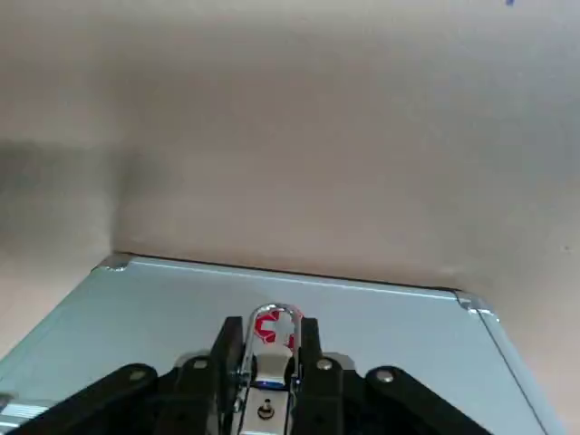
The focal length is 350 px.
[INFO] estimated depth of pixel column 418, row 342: 17.7 cm
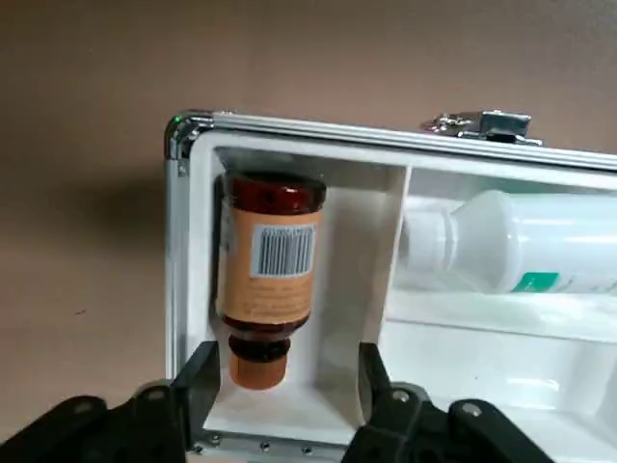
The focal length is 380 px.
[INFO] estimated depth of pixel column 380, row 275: 17.3 cm
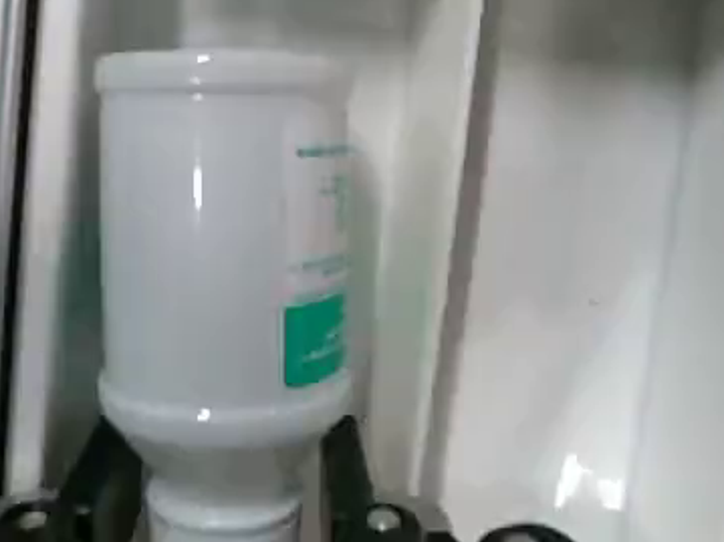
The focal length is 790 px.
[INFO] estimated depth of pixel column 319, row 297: 12.4 cm
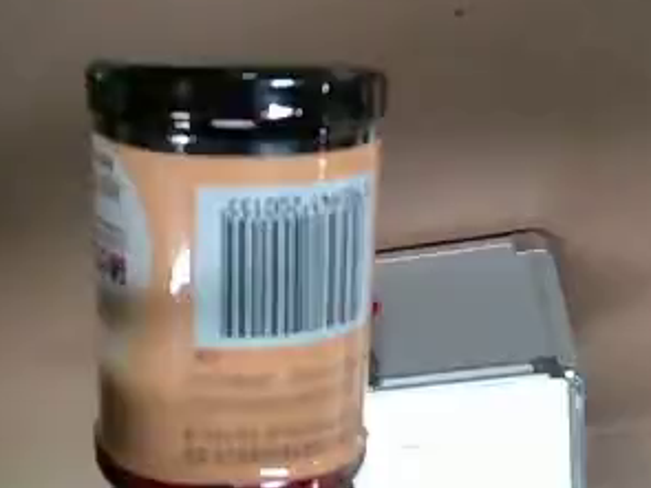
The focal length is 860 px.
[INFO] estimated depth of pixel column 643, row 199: 52.8 cm
